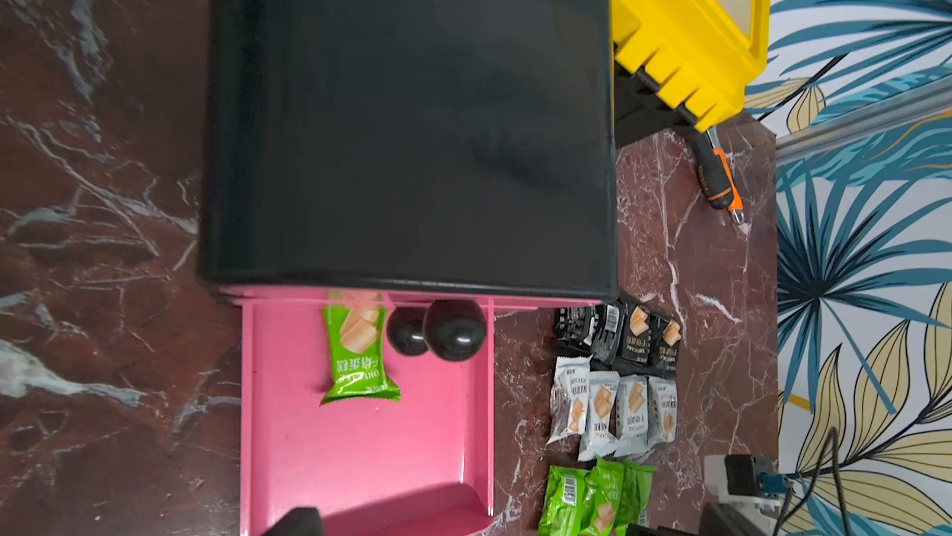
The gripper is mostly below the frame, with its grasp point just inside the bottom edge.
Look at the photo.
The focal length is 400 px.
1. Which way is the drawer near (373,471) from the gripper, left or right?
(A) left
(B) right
A
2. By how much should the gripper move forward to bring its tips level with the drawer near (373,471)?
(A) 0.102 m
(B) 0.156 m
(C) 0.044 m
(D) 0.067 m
B
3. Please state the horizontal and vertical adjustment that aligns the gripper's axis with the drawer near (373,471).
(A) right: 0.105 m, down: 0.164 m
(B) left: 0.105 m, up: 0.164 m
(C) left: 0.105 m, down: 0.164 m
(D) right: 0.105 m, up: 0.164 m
C
